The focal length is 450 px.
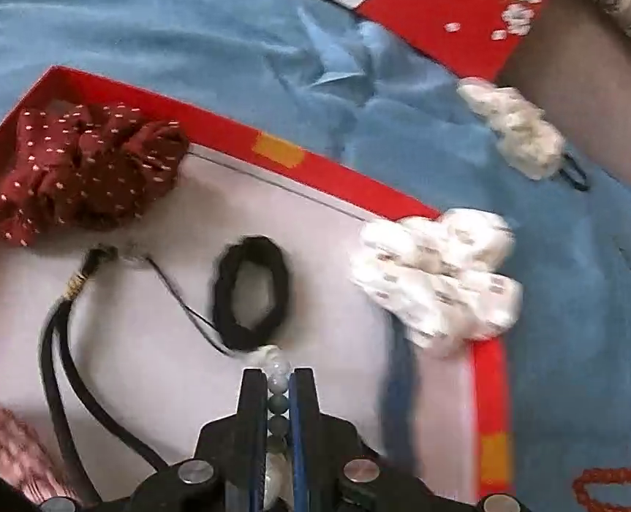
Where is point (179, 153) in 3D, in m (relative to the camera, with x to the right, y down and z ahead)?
(-0.058, -0.045, 0.184)

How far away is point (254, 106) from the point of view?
0.264 meters

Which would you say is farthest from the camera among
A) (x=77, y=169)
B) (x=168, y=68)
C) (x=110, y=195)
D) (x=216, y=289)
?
(x=168, y=68)

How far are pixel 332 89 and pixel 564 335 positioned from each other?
10.00 inches

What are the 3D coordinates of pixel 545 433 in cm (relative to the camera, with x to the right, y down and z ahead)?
(15.1, 11.2, 24.7)

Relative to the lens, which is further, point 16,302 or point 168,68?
point 168,68

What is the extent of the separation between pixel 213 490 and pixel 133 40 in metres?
0.270

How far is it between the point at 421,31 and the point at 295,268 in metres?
0.334

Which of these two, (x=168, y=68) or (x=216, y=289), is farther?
(x=168, y=68)

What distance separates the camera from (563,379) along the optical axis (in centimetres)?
27.9

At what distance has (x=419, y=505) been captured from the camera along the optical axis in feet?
0.223

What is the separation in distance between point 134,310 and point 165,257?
0.095 feet

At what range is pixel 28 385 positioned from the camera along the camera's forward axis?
13.3 cm

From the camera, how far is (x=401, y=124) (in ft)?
1.088

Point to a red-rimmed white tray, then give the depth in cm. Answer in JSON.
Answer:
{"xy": [493, 399], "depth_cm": 20.9}

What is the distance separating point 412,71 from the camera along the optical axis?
398mm

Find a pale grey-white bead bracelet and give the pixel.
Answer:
[277, 362]

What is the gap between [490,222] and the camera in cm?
22.6

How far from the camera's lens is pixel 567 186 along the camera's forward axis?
433mm
